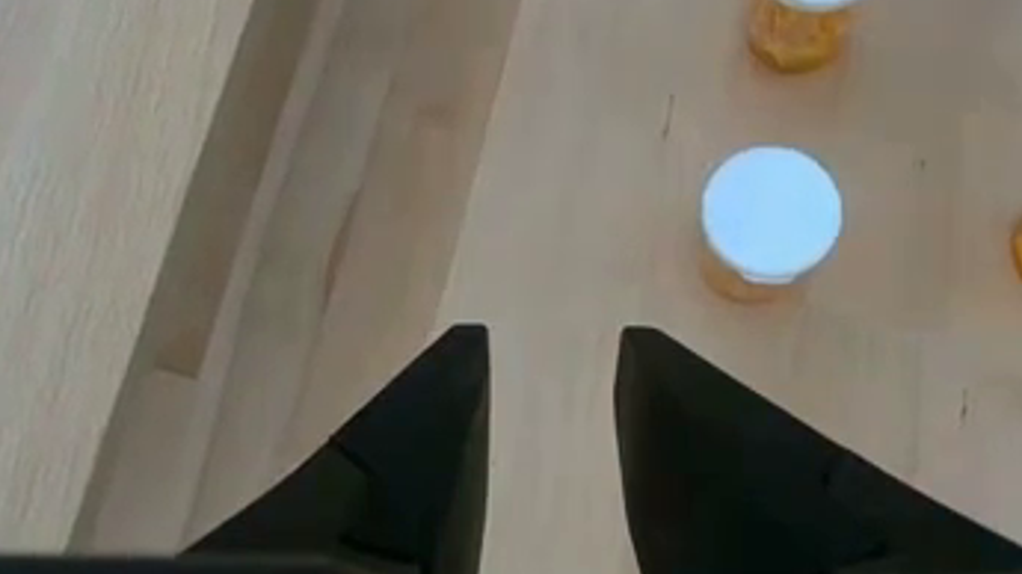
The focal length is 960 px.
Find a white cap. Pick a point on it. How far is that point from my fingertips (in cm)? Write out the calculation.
Where the fingertips would meet: at (556, 379), depth ≈ 11.0 cm
White cap: at (771, 199), depth ≈ 32.1 cm
Forward = object depth − fingertip depth = 32.1 − 11.0 = 21.1 cm
Right of the fingertips ≈ 9.2 cm
Down from the fingertips ≈ -2.3 cm
Total distance = √(forward² + right² + down²) = √(21.1² + 9.2² + (-2.3)²) = 23.1 cm
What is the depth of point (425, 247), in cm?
40.5
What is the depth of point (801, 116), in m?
0.394
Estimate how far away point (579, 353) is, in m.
0.381
